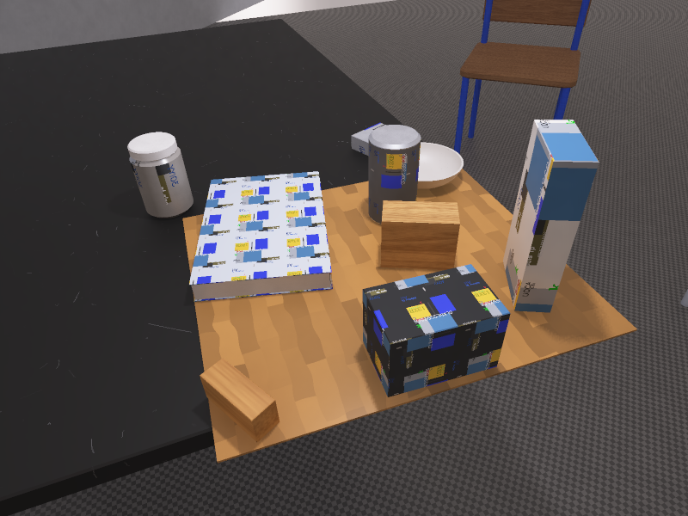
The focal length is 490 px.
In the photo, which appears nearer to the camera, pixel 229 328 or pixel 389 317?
pixel 389 317

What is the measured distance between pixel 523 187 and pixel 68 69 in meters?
1.223

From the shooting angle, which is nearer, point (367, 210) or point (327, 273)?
point (327, 273)

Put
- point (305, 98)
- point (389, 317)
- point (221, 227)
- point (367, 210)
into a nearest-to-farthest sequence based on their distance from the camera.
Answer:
point (389, 317) < point (221, 227) < point (367, 210) < point (305, 98)

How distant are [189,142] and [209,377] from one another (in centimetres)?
58.3

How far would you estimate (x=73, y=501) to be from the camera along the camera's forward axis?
113.7cm

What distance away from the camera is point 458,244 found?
0.642 m

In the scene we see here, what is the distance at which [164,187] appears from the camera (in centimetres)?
67.9

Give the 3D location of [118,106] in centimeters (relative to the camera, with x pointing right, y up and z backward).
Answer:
(-48.2, 32.4, -105.5)

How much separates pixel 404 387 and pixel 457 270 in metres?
0.124

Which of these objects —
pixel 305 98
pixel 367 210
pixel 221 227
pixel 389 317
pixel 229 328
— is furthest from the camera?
pixel 305 98

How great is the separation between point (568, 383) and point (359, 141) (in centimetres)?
94.1

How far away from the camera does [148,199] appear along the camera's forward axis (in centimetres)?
69.1

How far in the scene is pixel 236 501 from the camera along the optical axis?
3.691 feet

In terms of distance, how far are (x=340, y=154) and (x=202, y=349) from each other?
456mm

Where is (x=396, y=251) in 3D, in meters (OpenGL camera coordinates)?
(0.063, 0.008, -0.593)

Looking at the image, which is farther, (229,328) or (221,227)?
(221,227)

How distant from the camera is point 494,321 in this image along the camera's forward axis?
44.0 centimetres

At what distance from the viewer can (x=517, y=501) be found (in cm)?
110.5

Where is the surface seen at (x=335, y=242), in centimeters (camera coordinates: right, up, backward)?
(-1.1, 2.1, -65.4)

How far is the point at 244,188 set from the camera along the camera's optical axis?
2.349 ft

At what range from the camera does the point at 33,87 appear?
45.79 inches

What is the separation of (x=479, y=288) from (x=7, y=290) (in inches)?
21.89
